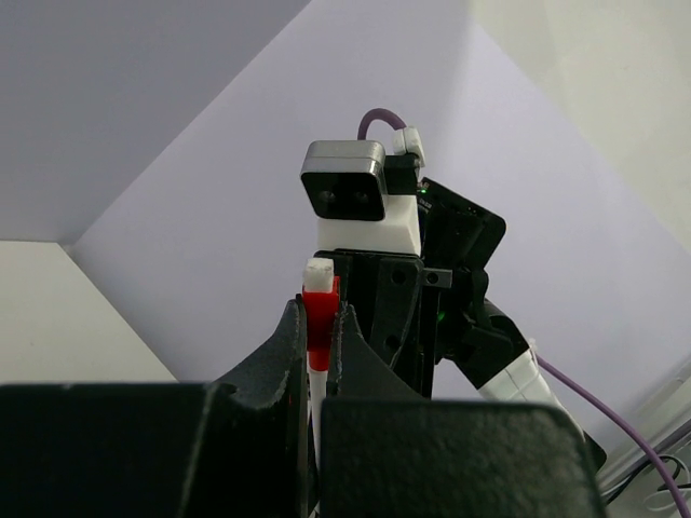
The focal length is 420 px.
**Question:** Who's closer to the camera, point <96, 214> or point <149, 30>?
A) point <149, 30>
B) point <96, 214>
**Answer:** A) point <149, 30>

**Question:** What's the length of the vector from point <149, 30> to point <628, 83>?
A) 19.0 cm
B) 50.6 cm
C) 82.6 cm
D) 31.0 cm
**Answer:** C) 82.6 cm

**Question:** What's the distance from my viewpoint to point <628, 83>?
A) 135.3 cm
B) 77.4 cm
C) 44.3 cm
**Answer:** B) 77.4 cm

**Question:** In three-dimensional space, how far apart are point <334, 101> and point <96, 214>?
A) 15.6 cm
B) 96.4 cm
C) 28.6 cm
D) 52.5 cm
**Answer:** D) 52.5 cm

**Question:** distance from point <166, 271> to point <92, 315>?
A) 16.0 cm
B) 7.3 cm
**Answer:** A) 16.0 cm

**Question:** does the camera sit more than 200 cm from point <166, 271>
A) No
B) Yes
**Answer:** A) No

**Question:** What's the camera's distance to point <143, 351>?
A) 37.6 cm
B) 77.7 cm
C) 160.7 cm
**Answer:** B) 77.7 cm

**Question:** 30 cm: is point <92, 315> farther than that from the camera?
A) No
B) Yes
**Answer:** B) Yes

